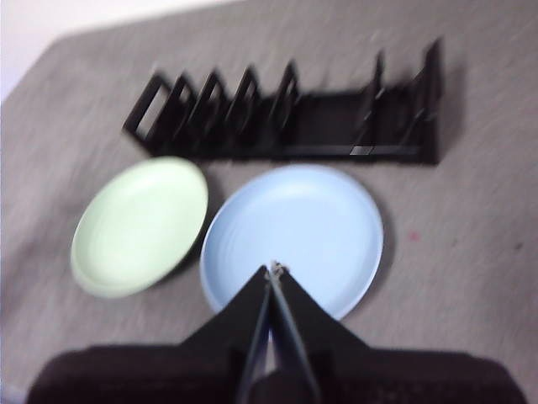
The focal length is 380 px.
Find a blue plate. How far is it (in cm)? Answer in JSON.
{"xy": [292, 237], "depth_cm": 43.1}
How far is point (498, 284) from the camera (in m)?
0.333
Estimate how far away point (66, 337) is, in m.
0.463
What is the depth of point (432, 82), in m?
0.382
